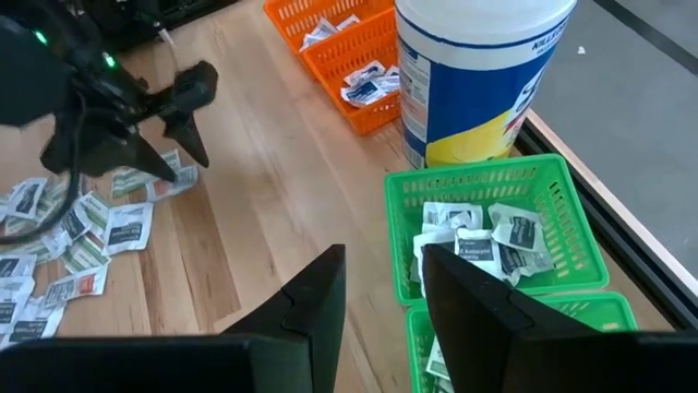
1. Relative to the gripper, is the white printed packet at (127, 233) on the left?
yes
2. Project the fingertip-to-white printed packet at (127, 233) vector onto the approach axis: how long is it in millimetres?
246 mm
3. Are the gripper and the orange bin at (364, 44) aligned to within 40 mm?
no
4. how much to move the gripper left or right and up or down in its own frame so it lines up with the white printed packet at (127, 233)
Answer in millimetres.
left by 260 mm, down by 117 mm
